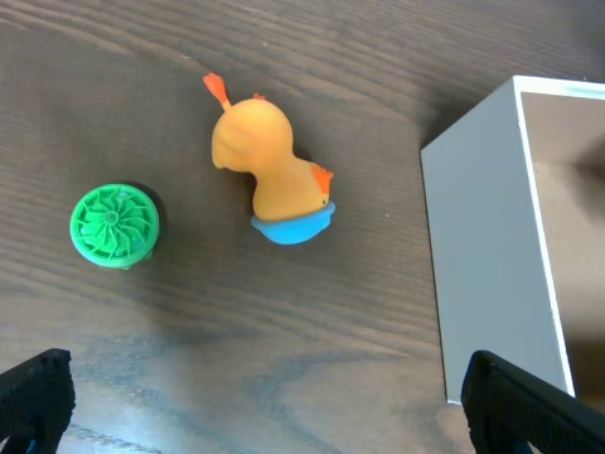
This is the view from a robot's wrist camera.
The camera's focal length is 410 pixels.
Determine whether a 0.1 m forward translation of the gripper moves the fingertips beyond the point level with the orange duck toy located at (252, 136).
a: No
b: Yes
a
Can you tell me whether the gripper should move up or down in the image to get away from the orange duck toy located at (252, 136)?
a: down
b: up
a
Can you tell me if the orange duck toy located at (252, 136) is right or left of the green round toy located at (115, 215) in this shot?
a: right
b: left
a
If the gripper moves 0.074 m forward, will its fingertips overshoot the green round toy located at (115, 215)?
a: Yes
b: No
b
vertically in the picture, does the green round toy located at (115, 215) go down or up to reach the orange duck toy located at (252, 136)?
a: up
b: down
a
